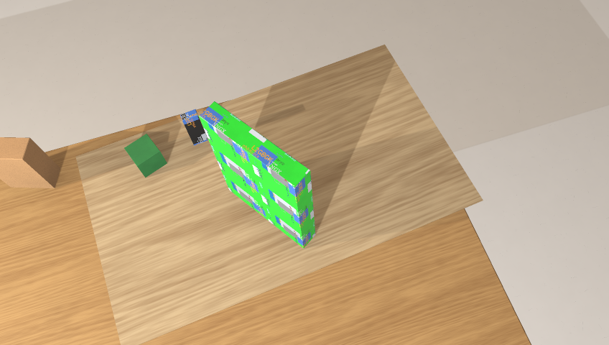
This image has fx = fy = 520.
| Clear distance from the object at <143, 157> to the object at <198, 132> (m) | 0.052 |
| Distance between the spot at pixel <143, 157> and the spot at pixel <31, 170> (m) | 0.163 |
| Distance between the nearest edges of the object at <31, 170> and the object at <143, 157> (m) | 0.119 |
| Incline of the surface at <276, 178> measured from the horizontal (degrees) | 89 |
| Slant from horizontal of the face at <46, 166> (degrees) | 90 |
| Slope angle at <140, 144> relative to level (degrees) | 0 |
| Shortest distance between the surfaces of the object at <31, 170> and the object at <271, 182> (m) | 0.283 |
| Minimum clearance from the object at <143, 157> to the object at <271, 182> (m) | 0.116 |
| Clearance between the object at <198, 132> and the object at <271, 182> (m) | 0.092 |
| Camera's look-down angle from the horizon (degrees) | 63 |
